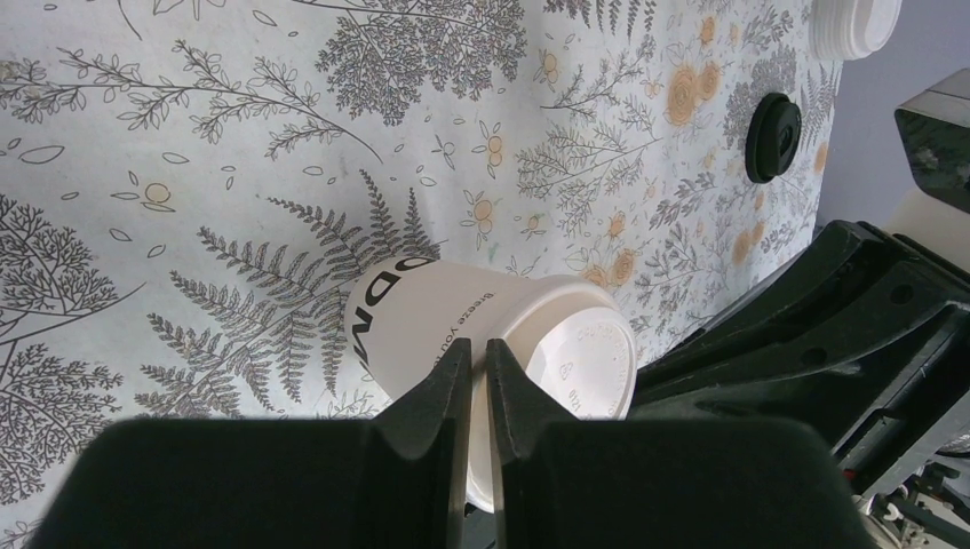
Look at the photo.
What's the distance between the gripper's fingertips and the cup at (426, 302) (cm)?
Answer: 5.1
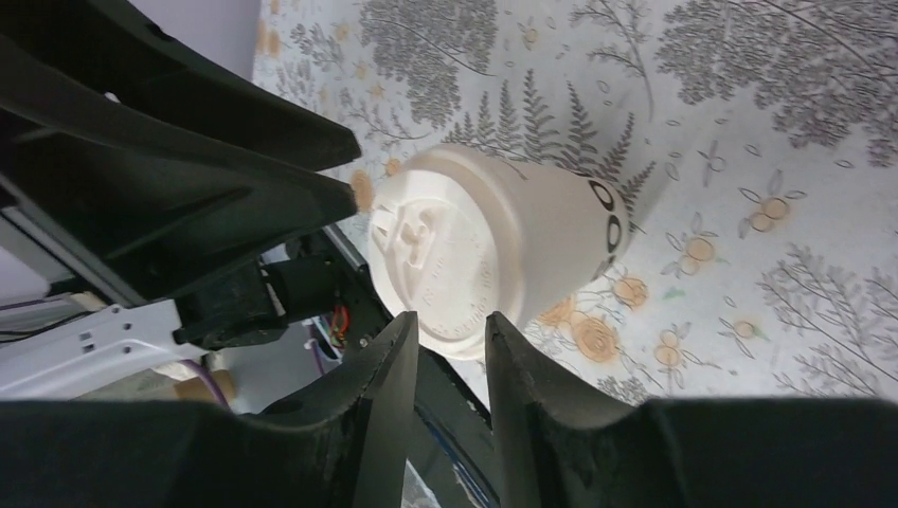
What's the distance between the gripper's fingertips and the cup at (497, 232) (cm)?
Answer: 3.5
